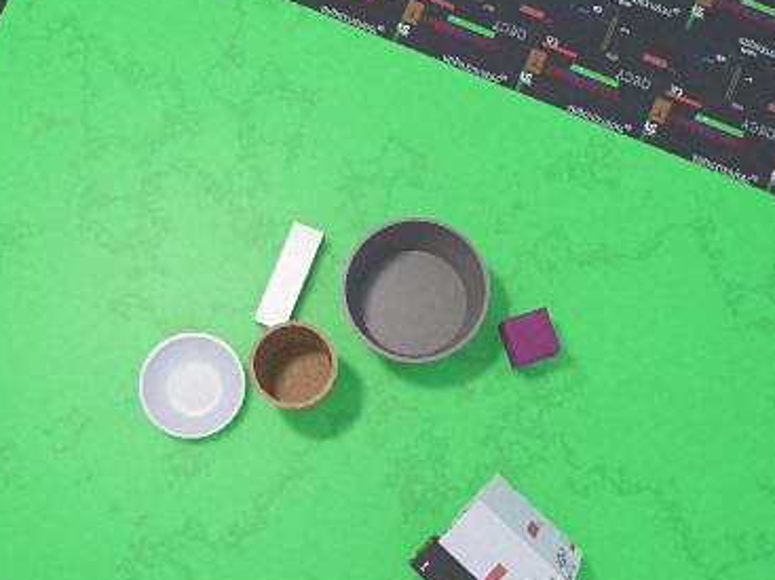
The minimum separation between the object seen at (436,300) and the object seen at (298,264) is 3.9 cm.
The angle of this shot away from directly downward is 11 deg.
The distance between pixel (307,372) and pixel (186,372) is 10.8 cm.
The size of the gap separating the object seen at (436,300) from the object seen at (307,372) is 2.2 cm.
